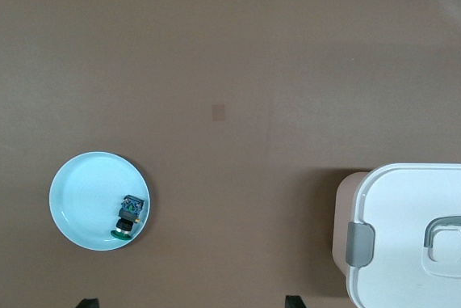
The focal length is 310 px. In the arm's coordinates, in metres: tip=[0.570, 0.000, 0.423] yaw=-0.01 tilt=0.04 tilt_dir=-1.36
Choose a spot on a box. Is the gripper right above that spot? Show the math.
Box: at (413, 253)
Spot straight below the gripper: (207, 187)
Gap right in the image ≈ 0.304 m
Gap up in the image ≈ -0.085 m
Image right, in the arm's axes = (cos(yaw), sin(yaw)) = (cos(-0.01), sin(-0.01)) = (1.000, -0.010)
Image up, in the arm's axes = (-sin(yaw), cos(yaw)) = (0.010, 1.000)
Move = gap right × image right + gap up × image up = 0.304 × (1.000, -0.010) + (-0.085) × (0.010, 1.000) = (0.303, -0.088) m
New position = tip + move = (0.570, 0.000) + (0.303, -0.088) = (0.873, -0.088) m
Distance to move = √(0.303² + (-0.088)²) = 0.316 m
Lined up (within 0.02 m)? 0.316 ≥ 0.02, so no
